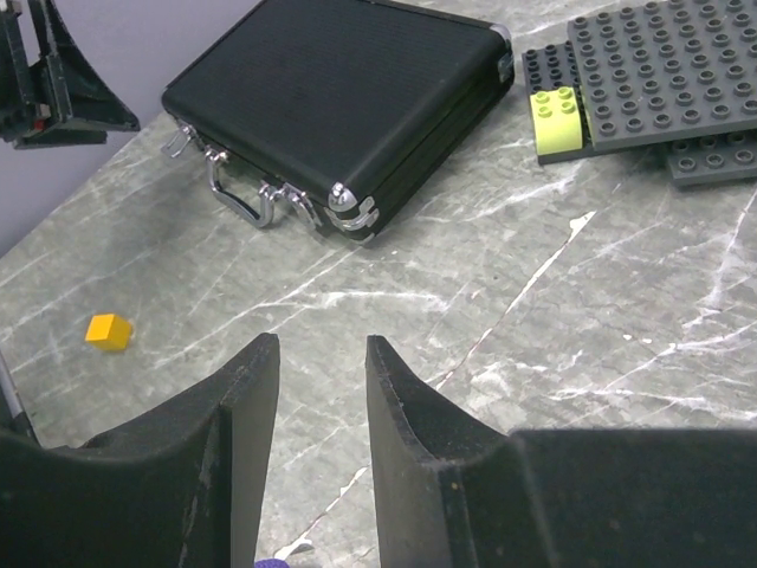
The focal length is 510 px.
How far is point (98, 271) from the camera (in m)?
0.53
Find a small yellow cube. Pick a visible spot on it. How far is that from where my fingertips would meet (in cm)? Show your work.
Where the fingertips would meet: pixel (319, 346), depth ≈ 14.9 cm
Small yellow cube: pixel (109, 331), depth ≈ 44.4 cm
Forward = object depth - fingertip depth = 44.4 - 14.9 = 29.5 cm
Right of the fingertips ≈ -19.4 cm
Down from the fingertips ≈ 2.5 cm
Total distance = √(forward² + right² + down²) = √(29.5² + (-19.4)² + 2.5²) = 35.4 cm
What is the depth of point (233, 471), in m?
0.09
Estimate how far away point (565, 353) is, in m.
0.32
